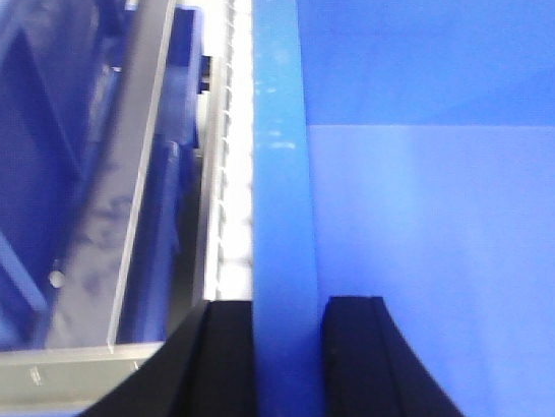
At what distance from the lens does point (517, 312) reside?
0.934 feet

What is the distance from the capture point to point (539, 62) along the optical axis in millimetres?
287

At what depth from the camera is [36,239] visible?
30.4 centimetres

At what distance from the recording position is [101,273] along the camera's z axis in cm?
31.5

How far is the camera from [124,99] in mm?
403

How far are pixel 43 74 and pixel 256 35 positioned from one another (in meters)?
0.18

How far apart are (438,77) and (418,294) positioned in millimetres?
128

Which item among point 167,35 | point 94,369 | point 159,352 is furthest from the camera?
point 167,35

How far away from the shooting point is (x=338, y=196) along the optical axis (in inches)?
12.44

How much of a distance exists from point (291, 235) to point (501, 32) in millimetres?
213

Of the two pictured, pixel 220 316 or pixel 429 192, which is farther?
pixel 429 192

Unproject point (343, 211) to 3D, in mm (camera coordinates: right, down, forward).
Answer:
(41, 2, 312)

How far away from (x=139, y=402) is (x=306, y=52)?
234mm

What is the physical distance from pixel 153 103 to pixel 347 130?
162 mm

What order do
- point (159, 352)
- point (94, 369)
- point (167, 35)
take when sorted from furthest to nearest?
1. point (167, 35)
2. point (94, 369)
3. point (159, 352)

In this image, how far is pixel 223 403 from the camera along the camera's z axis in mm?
80

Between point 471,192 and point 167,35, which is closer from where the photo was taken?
point 471,192

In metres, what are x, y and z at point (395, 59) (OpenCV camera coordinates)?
(0.067, -0.085, 0.282)

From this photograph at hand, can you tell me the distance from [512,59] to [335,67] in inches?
3.94

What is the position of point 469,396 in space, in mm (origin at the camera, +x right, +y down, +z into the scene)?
(99, 97, 265)

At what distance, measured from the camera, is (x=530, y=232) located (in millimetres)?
307

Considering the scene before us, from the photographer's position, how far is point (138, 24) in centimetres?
47.2
